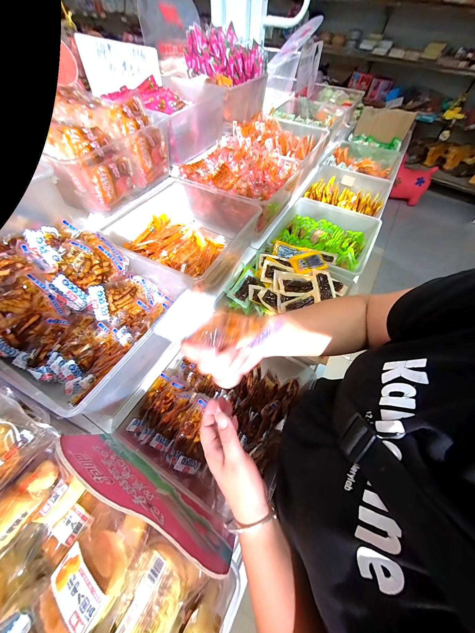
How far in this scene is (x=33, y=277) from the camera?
373mm

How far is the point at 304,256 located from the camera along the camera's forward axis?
627mm

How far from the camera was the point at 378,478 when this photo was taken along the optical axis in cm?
17.9

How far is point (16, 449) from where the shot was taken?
257mm

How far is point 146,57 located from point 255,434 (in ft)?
3.74

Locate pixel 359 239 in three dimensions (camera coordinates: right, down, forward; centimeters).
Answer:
(44.6, -28.5, 81.7)

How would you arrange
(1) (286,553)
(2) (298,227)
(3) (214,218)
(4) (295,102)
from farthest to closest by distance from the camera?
(4) (295,102)
(2) (298,227)
(3) (214,218)
(1) (286,553)

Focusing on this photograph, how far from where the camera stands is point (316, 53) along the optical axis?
115.2 cm

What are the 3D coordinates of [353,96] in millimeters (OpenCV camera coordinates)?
(691, -1312, 1327)

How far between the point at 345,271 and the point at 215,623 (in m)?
0.70

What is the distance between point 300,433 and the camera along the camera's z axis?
0.29 metres

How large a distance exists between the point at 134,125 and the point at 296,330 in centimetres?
59.9

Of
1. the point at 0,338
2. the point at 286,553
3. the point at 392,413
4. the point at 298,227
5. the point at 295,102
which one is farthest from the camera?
the point at 295,102

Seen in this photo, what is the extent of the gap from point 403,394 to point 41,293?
0.53 m

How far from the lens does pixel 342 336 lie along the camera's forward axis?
1.020 feet

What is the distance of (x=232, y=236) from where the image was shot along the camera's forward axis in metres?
0.74

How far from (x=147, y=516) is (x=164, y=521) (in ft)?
0.09

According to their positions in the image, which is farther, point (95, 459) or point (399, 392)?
point (95, 459)

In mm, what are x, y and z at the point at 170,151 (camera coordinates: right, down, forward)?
(-190, -464, 626)

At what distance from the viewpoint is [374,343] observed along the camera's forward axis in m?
0.32

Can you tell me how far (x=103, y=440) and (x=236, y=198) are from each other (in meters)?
0.62

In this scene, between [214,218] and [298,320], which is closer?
[298,320]
